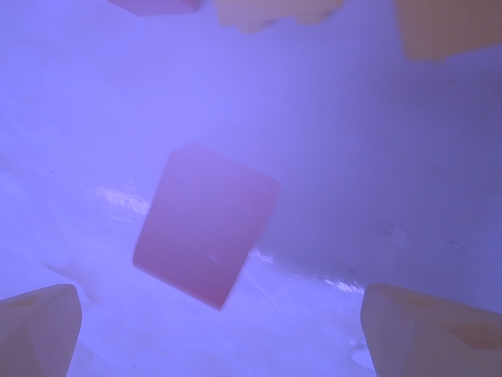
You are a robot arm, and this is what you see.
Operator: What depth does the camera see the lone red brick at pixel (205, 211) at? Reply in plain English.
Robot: The lone red brick at pixel (205, 211) appears at a camera distance of 3.7 in.
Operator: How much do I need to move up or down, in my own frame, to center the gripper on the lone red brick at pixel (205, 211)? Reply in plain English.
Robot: Relative to where the jaws point in the wrist view, the lone red brick at pixel (205, 211) is 0.8 in up.
